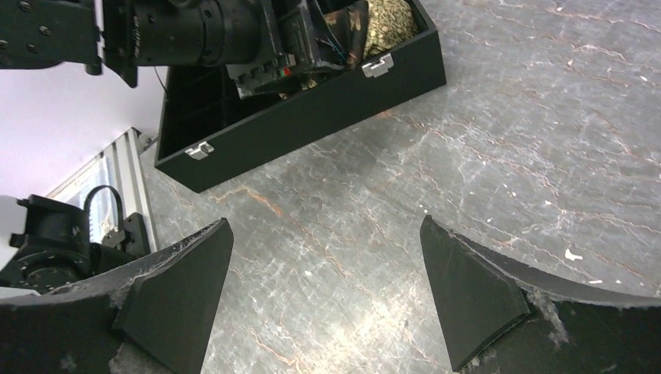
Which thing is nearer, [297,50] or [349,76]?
[297,50]

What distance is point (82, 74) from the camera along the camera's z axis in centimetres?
53.4

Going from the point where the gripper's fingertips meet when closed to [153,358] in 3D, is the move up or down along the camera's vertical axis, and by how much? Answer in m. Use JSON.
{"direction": "down", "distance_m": 0.026}

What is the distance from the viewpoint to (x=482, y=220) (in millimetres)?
296

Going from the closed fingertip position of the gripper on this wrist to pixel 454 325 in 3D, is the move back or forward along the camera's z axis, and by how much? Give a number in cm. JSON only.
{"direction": "back", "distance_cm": 3.8}

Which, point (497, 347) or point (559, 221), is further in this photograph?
point (559, 221)

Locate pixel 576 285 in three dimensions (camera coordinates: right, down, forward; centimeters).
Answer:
(5.9, 2.3, 7.9)

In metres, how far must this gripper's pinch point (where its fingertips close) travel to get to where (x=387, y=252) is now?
0.183

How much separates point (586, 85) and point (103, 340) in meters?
0.399

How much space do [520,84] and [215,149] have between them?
0.339 m

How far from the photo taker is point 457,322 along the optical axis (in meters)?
0.109

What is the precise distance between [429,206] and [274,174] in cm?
19.6

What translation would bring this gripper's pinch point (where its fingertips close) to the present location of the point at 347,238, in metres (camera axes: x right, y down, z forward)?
(0.020, 0.035, 0.192)

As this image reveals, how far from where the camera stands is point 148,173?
21.07 inches

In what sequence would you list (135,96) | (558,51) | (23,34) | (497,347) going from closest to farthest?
(497,347)
(23,34)
(558,51)
(135,96)

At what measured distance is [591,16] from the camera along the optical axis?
1.124 feet

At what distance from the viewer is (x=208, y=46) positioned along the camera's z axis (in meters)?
0.257

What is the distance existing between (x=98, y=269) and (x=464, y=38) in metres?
0.494

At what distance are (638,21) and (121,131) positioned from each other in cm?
74.7

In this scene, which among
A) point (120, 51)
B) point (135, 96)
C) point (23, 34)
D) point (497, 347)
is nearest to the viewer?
point (497, 347)

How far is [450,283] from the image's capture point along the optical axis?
11.5cm

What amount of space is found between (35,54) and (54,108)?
451mm

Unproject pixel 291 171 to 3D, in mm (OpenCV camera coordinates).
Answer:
(-45, -20, 413)

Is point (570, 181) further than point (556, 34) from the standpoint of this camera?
No

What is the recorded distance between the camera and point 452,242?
0.114 meters

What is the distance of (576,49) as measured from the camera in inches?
13.13

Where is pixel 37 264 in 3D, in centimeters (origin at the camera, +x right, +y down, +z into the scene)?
(-27.1, 7.1, 31.1)
